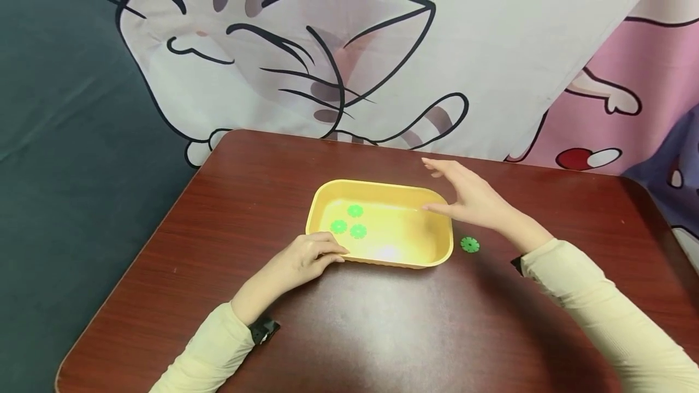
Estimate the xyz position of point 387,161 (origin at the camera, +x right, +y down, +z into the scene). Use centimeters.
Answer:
(8.9, -9.6, 61.5)

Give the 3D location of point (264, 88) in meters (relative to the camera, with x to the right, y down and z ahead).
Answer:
(-0.187, -0.261, 0.549)

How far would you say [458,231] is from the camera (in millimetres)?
508

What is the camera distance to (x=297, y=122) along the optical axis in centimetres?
61.0

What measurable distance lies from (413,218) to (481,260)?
0.146 metres

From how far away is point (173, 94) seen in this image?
0.519 m

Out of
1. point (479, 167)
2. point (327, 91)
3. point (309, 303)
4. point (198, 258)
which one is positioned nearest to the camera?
point (309, 303)

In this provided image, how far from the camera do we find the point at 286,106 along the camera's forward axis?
1.895 ft

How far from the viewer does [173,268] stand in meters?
0.445

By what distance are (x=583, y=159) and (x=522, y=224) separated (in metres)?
0.394

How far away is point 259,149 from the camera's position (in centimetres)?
63.0

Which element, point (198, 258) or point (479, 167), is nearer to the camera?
point (198, 258)

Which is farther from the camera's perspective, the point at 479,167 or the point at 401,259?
the point at 479,167

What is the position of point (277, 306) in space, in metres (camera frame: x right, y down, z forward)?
(-0.122, 0.200, 0.420)

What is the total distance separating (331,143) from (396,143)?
6.37 inches

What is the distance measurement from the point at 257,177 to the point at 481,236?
0.489 meters

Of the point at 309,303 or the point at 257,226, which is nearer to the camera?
the point at 309,303

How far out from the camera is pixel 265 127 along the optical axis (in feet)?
2.089

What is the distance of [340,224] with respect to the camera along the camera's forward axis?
1.632 ft

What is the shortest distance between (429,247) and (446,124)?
29.2 centimetres

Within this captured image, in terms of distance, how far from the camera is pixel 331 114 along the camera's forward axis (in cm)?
57.2

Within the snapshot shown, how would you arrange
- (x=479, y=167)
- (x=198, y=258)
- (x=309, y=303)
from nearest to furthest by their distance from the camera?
(x=309, y=303) → (x=198, y=258) → (x=479, y=167)

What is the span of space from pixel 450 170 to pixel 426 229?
0.534 ft
